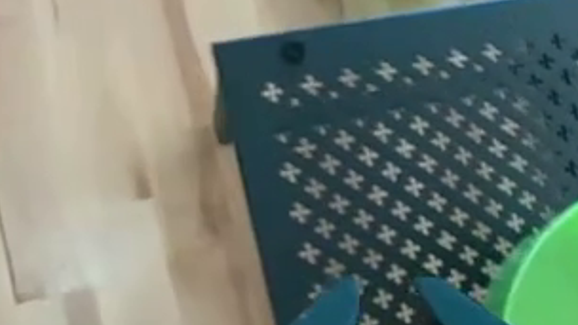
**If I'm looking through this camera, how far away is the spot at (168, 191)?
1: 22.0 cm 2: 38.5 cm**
2: 38.5 cm

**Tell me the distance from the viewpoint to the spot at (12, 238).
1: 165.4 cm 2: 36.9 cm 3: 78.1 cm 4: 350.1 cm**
2: 36.9 cm

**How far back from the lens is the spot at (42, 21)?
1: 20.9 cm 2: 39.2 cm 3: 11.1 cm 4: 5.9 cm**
2: 39.2 cm

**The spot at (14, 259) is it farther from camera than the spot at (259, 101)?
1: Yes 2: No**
1: Yes

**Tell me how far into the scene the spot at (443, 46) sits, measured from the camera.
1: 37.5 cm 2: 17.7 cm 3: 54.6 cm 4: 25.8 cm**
4: 25.8 cm

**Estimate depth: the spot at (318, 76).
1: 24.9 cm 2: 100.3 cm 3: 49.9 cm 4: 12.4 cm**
1: 24.9 cm

